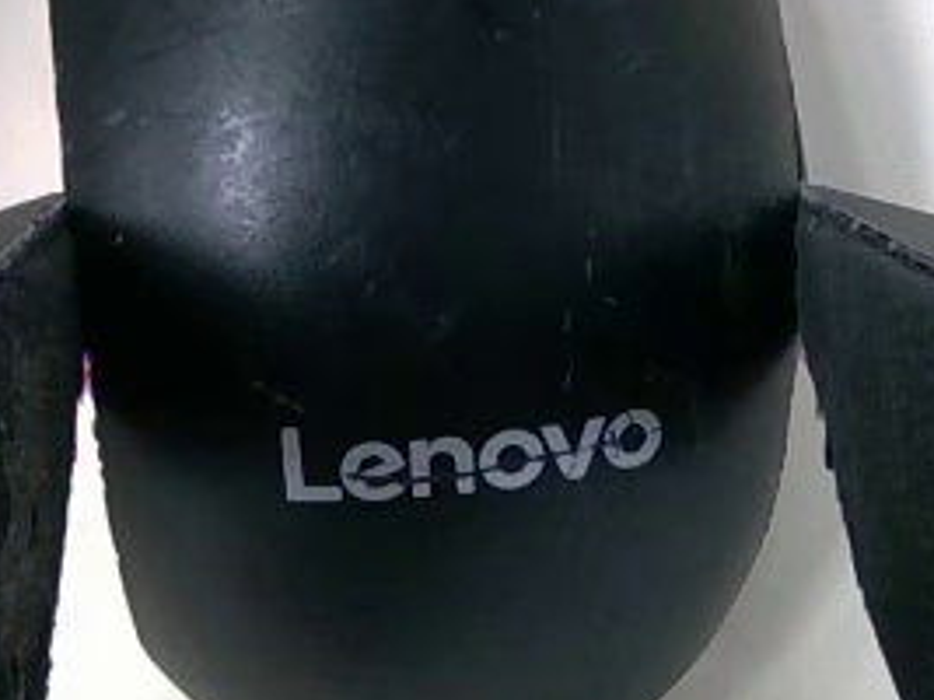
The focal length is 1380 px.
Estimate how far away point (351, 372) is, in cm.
9.4
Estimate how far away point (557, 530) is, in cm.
9.5
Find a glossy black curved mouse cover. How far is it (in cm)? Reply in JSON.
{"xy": [432, 166], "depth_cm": 9.6}
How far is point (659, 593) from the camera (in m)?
0.100
